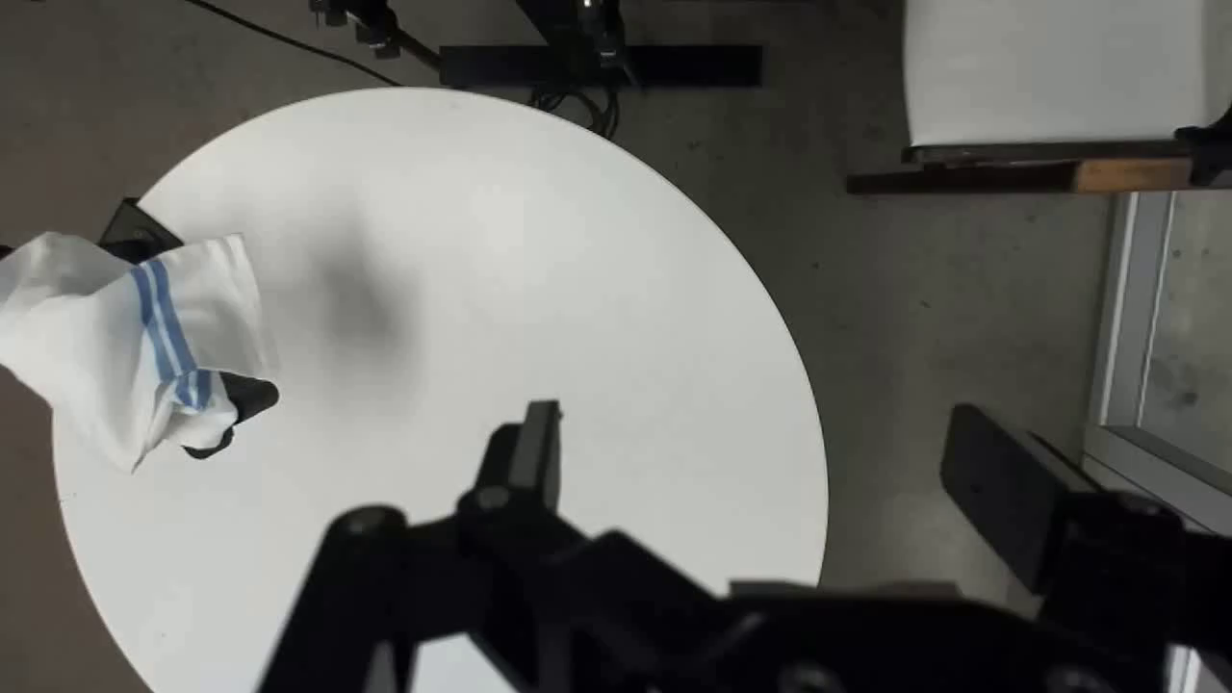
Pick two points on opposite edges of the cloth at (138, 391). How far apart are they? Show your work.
True span ≈ 15.8 cm
Opposite edges: (138, 263), (138, 464)
Span in pixels = 464 - 263 = 201 px
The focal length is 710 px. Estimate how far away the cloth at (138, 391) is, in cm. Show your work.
Distance from the camera = focal length · true span / span in pixels = 710 · 15.8 / 201 = 55.8 cm
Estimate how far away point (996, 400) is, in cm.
140.8
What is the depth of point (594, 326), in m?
0.735
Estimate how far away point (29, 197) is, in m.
1.654
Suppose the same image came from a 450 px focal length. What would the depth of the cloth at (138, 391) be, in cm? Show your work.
Distance from the camera = focal length · true span / span in pixels = 450 · 15.8 / 201 = 35.4 cm
